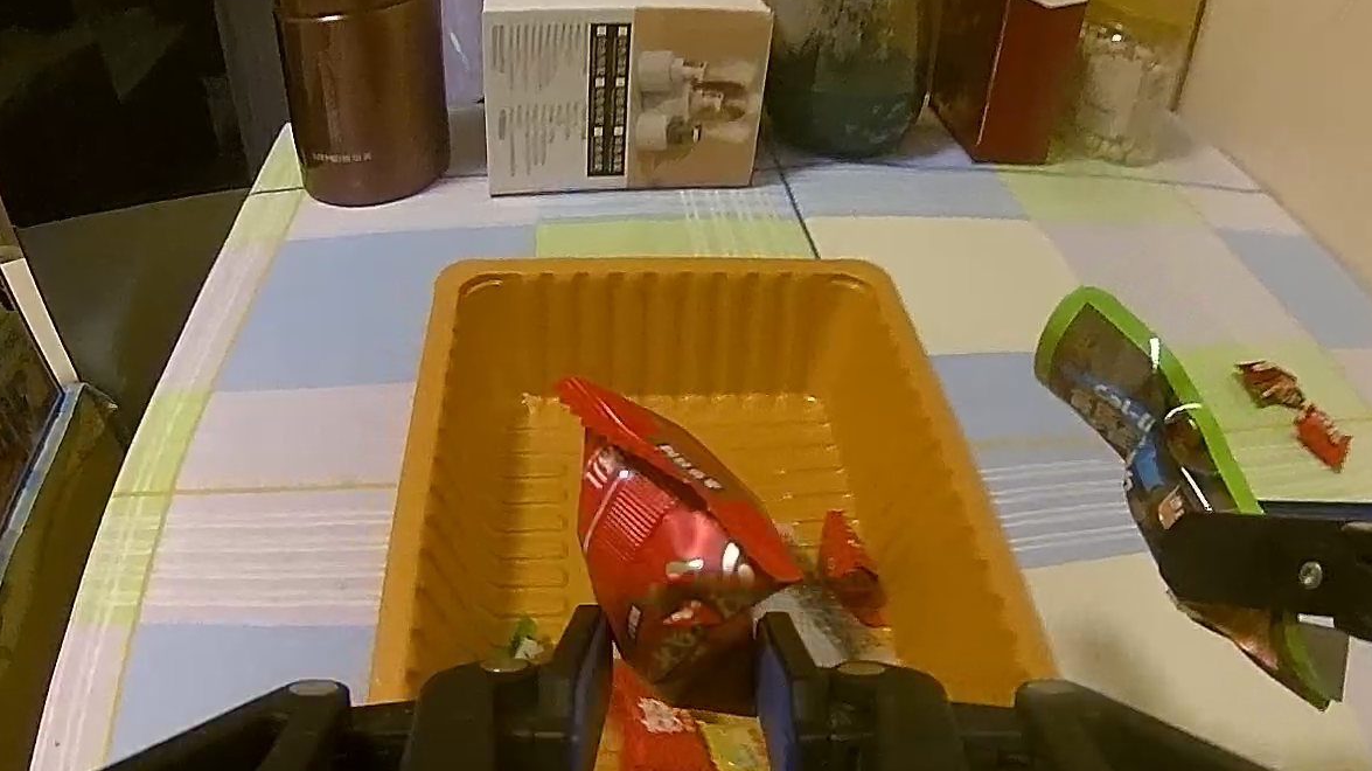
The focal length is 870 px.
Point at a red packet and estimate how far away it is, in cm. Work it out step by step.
Location: (681, 550)
Opposite edges: (590, 576), (754, 498)
Size in the image = √((754 - 590)² + (576 - 498)²) = 182 px
Real size ≈ 2.9 cm
Depth = focal length × real size / size in the image = 870 × 2.9 / 182 = 13.9 cm
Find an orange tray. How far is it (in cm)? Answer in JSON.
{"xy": [798, 366], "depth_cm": 42.9}
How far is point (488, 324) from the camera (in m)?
0.391
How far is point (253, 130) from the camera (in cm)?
72.1
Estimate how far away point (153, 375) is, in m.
0.863
